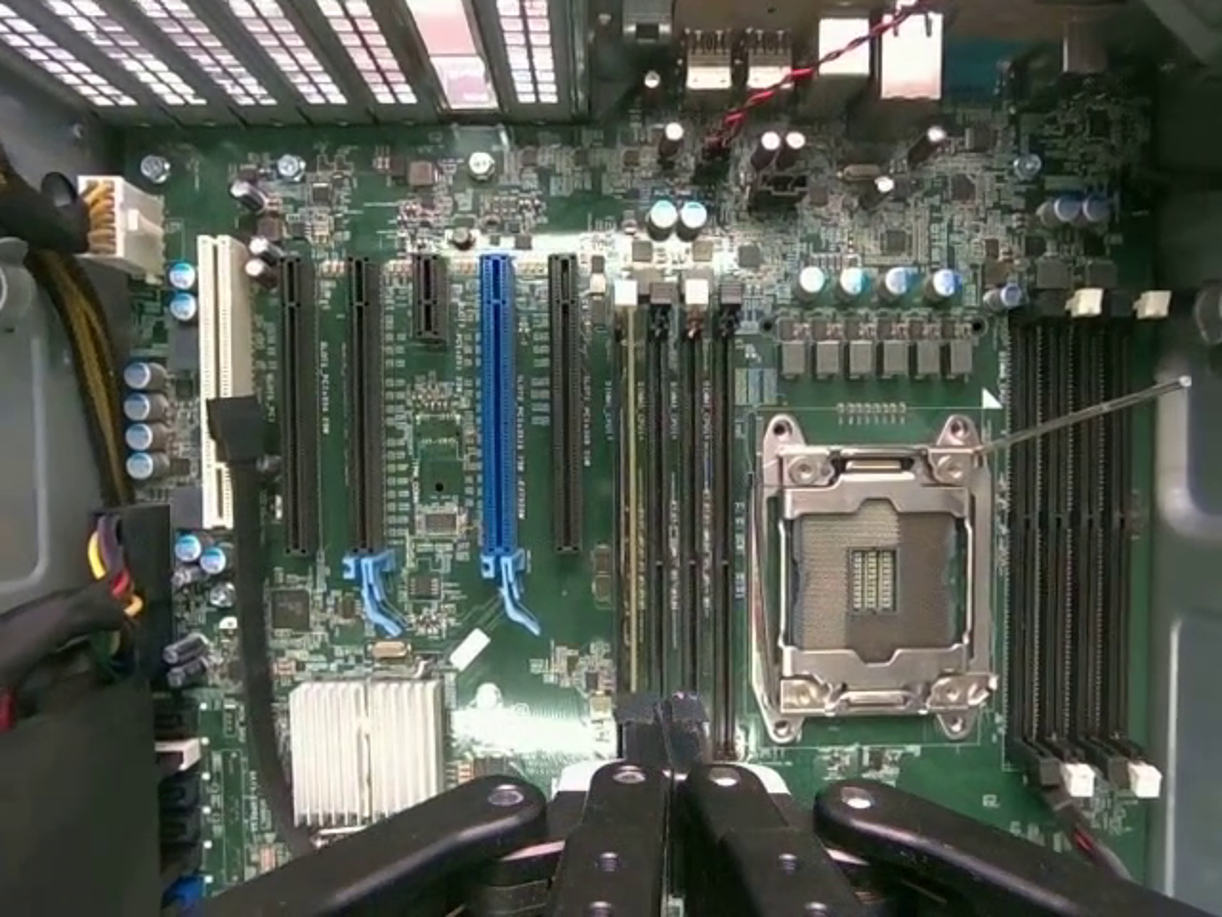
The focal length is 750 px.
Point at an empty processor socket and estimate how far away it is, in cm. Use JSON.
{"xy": [875, 572], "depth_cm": 23.5}
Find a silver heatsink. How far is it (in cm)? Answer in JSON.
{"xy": [363, 746], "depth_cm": 22.8}
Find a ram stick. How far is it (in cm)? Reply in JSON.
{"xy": [631, 497], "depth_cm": 23.3}
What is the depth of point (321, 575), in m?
0.235
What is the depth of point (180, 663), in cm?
22.8
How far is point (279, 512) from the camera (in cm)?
23.4
